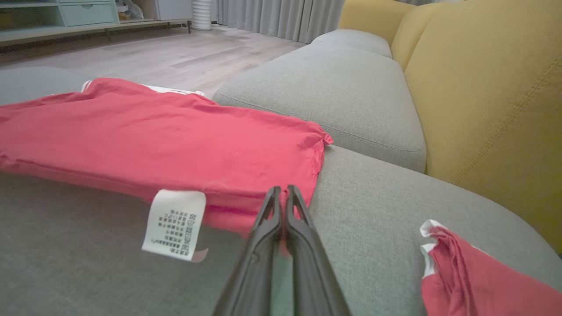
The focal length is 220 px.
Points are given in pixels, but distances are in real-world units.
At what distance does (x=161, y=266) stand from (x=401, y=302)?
7.13 inches

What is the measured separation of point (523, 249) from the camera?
24.1cm

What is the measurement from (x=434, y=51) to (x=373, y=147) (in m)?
0.631

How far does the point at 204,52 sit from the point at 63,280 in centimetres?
236.4

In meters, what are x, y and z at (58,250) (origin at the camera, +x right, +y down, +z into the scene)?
(-0.163, 0.055, 0.151)

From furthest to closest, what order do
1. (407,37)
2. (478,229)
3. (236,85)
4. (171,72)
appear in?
(171,72), (407,37), (236,85), (478,229)

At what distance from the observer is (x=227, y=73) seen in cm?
166.9

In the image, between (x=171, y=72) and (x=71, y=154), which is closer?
(x=71, y=154)

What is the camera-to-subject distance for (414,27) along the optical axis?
128.6cm

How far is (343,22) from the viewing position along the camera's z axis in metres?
2.251

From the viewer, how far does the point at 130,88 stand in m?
0.364

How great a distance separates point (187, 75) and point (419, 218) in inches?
66.89

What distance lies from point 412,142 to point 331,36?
57.84 inches

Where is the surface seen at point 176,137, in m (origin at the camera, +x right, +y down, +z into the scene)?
(-0.128, -0.046, 0.262)

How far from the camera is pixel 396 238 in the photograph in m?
0.207

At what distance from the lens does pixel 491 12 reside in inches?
18.93

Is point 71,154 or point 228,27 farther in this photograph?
point 228,27

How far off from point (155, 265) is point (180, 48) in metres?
2.425

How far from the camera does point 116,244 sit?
0.160 metres

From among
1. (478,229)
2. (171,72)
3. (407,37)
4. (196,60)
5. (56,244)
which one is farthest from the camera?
(196,60)

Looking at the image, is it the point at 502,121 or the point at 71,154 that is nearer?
the point at 71,154

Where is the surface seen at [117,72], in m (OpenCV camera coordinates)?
(-1.085, -0.683, 1.399)

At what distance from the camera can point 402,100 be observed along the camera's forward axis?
0.641m
